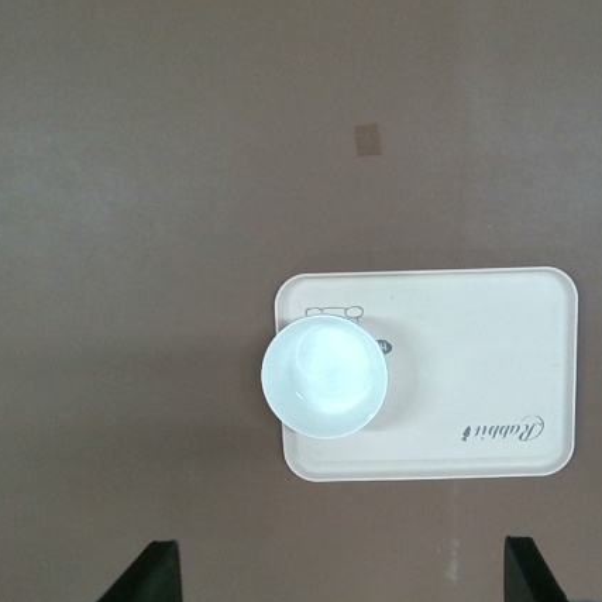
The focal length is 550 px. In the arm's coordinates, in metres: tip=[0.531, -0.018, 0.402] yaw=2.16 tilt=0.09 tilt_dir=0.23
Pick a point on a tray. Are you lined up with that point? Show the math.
Tray: pixel (489, 351)
Going straight down, the gripper lands at: (382, 333)
Gap right in the image ≈ 0.111 m
Gap up in the image ≈ -0.021 m
Image right, in the arm's axes = (cos(yaw), sin(yaw)) = (cos(2.16), sin(2.16)) = (-0.556, 0.831)
Image up, in the arm's axes = (-sin(yaw), cos(yaw)) = (-0.831, -0.556)
Move = gap right · image right + gap up · image up = 0.111 · (-0.556, 0.831) + (-0.021) · (-0.831, -0.556) = (-0.044, 0.104) m
New position = tip + move = (0.531, -0.018) + (-0.044, 0.104) = (0.487, 0.086) m
Length of the move = √((-0.044)² + 0.104²) = 0.113 m
Lined up (within 0.02 m)? 0.113 ≥ 0.02, so no
